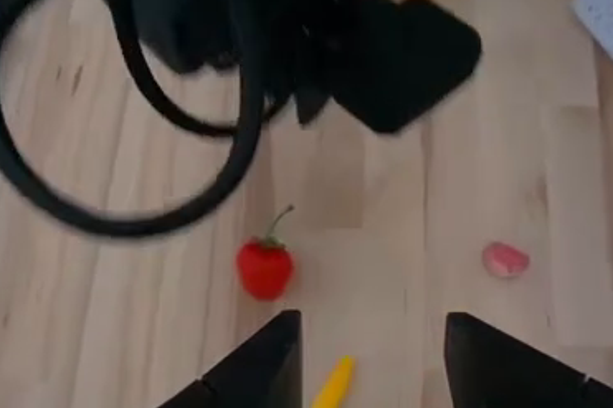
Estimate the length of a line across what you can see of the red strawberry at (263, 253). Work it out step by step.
True size: about 3.5 cm
Edges: (238, 254), (287, 253)
Size in pixels = sqrt((287 - 238)^2 + (254 - 253)^2) = 49 px
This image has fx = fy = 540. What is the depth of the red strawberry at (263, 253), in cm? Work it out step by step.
Distance from the camera = focal length * true size / size in pixels = 540 * 3.5 / 49 = 38.6 cm
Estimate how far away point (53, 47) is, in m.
0.493
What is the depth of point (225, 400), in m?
0.068
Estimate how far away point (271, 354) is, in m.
0.084
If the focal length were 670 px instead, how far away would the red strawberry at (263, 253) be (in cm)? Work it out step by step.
Distance from the camera = focal length * true size / size in pixels = 670 * 3.5 / 49 = 47.9 cm
